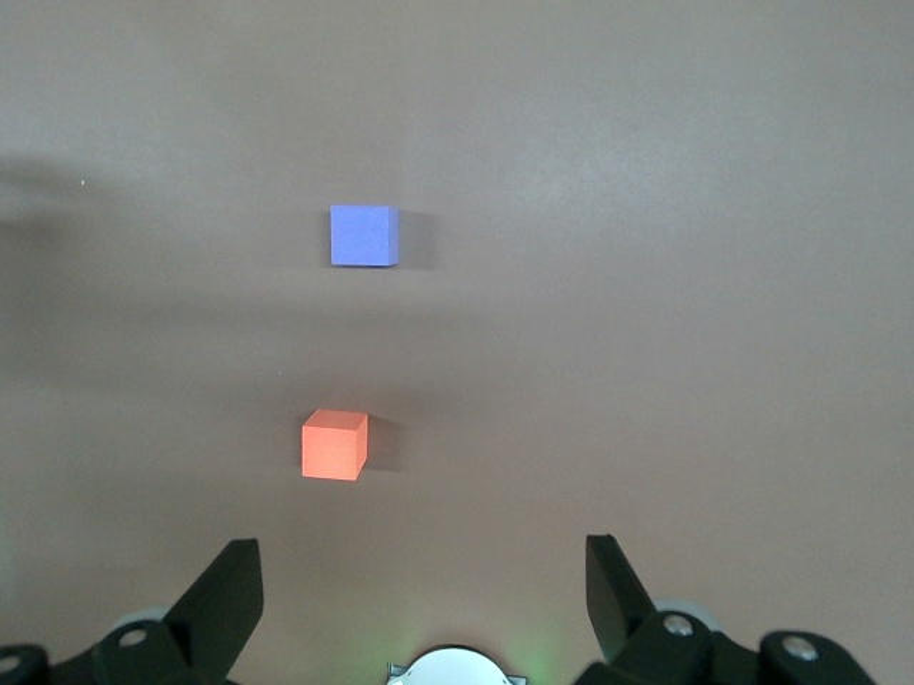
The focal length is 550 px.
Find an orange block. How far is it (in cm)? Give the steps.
Position in the image: (334, 435)
Edges: (332, 478), (335, 411)
Apparent size = √((335 - 332)² + (478 - 411)²) = 67 px
Real size ≈ 7.8 cm
Distance from the camera = focal length × real size / apparent size = 550 × 7.8 / 67 = 64.0 cm
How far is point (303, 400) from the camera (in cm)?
66.8
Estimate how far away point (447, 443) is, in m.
0.667
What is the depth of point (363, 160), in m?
0.605
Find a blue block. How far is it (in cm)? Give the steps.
Position in the image: (363, 231)
Edges: (332, 236), (397, 236)
Apparent size = 397 - 332 = 65 px
Real size ≈ 6.6 cm
Distance from the camera = focal length × real size / apparent size = 550 × 6.6 / 65 = 55.8 cm
